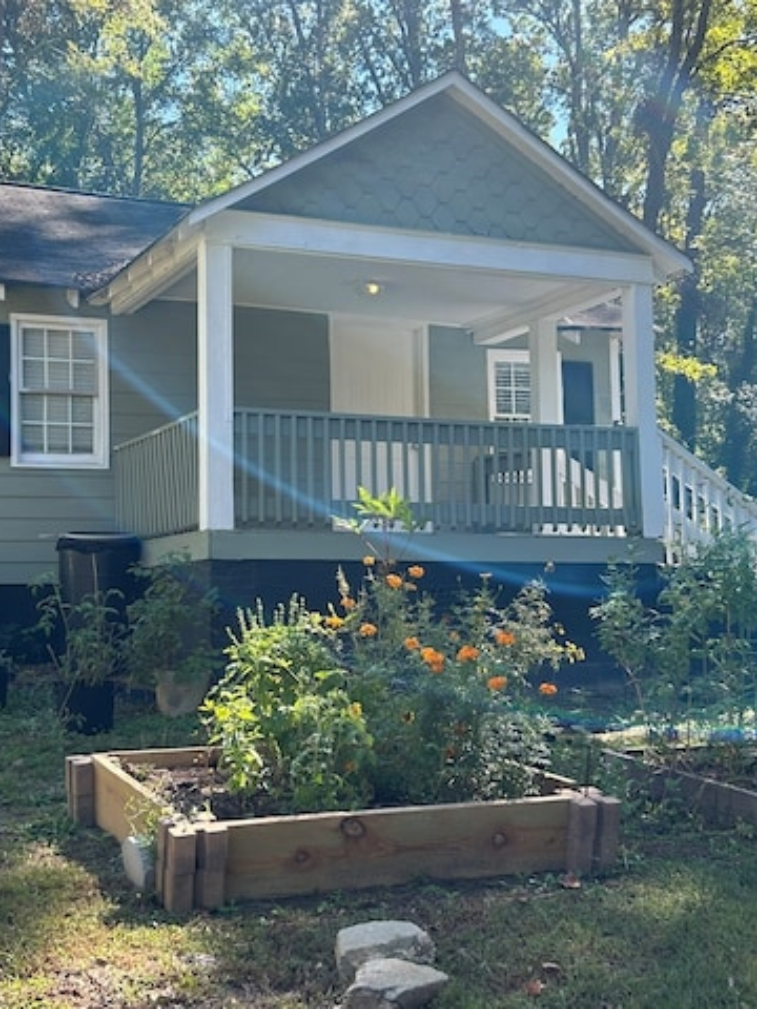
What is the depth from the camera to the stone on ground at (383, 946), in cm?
335.4
